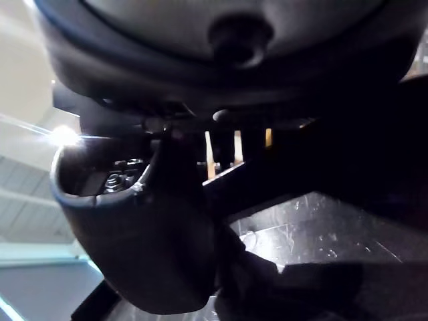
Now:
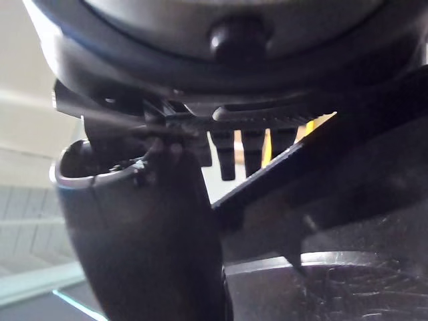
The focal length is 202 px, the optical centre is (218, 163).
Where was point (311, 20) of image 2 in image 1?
on the gripper
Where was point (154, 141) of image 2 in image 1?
moved
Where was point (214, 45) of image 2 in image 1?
moved
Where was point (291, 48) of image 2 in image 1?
on the gripper
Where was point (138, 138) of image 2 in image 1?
moved
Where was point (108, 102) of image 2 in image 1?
on the gripper
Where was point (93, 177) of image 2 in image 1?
on the gripper
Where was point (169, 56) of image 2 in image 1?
on the gripper
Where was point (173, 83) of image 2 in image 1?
on the gripper
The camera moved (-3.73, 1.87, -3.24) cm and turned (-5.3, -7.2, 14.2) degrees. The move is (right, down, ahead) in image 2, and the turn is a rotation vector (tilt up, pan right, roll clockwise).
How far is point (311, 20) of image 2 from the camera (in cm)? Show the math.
In image 1: it moves with the camera, so can't triangulate
Estimated depth ≈ 4.4 cm
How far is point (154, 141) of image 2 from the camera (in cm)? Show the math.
In image 1: it moved, so can't triangulate
Estimated depth ≈ 6.9 cm
